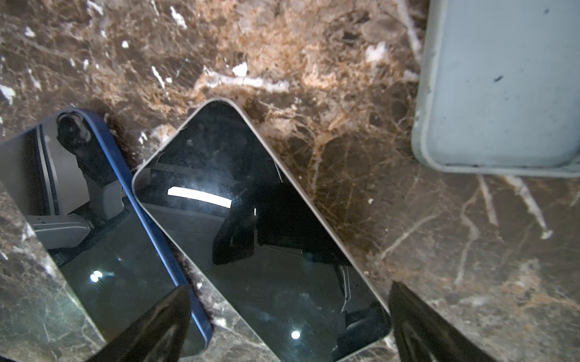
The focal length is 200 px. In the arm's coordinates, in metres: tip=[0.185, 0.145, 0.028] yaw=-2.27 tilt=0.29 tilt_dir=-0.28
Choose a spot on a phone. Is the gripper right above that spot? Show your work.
Phone: pixel (216, 189)
Going straight down, the gripper lands at: (291, 274)
Offset right in the picture ~ -0.036 m
Offset up in the picture ~ 0.044 m
Picture right, in the arm's axes = (cos(yaw), sin(yaw)) = (cos(-2.27), sin(-2.27)) = (-0.644, -0.765)
Picture up, in the arm's axes = (-sin(yaw), cos(yaw)) = (0.765, -0.644)
Move = offset right * picture right + offset up * picture up = -0.036 * (-0.644, -0.765) + 0.044 * (0.765, -0.644) = (0.057, -0.001) m
Goal = tip + move = (0.185, 0.145) + (0.057, -0.001) = (0.242, 0.144) m
Length of the move = sqrt(0.057**2 + (-0.001)**2) = 0.057 m
Lined up (within 0.02 m)? 0.057 >= 0.02, so no
